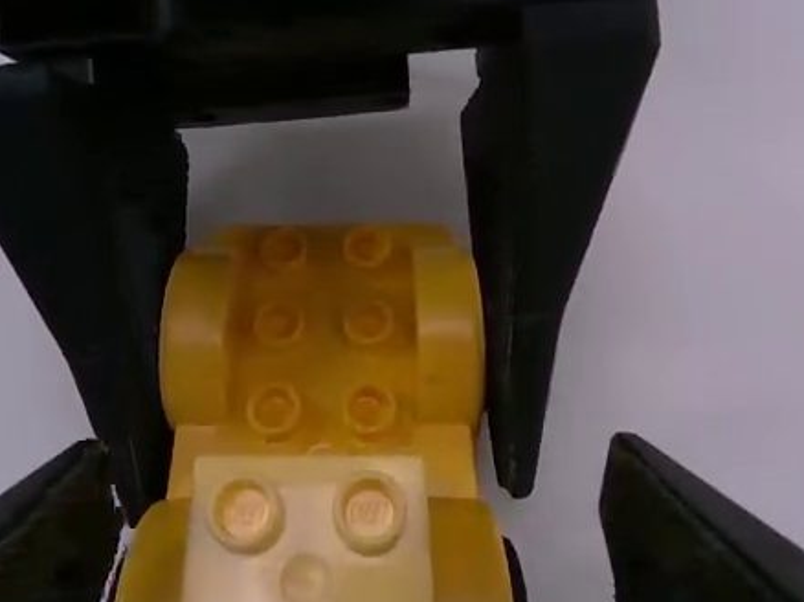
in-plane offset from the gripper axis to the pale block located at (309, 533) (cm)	0.7 to the left and 0.9 down
